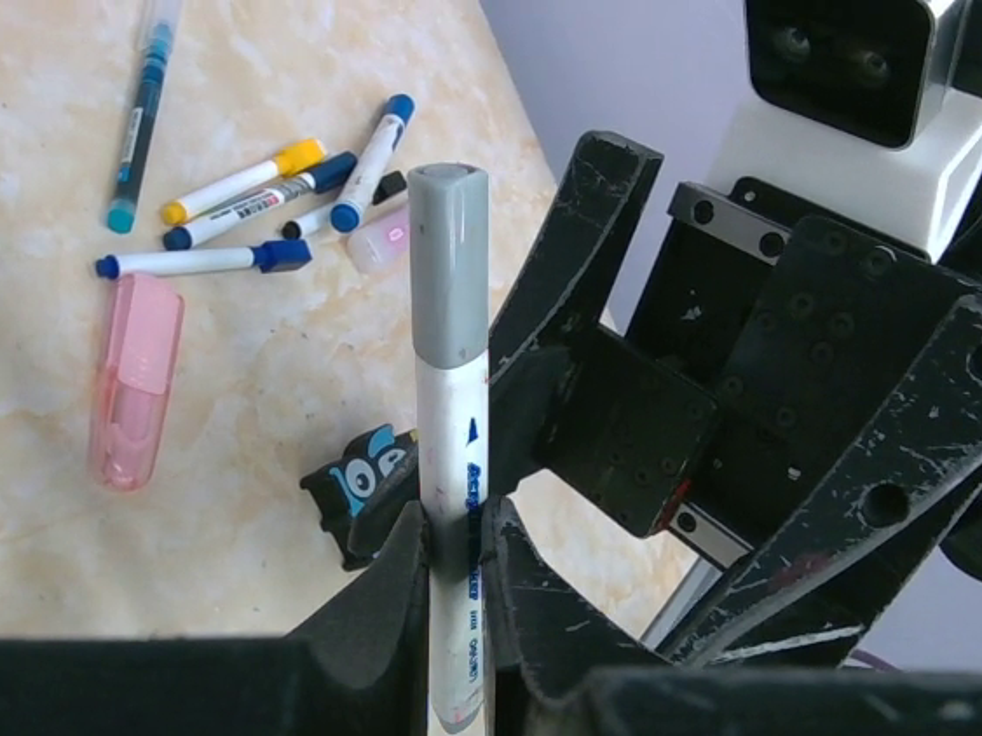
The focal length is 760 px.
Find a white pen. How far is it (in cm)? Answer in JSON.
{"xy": [450, 436], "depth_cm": 13.0}
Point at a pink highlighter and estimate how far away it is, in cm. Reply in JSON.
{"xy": [135, 379], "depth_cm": 27.7}
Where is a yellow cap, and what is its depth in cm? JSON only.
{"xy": [299, 157], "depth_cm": 38.3}
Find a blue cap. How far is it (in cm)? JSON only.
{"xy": [281, 255], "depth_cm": 35.2}
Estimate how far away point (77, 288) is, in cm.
28.4
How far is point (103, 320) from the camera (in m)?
0.29
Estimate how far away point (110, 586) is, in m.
0.26
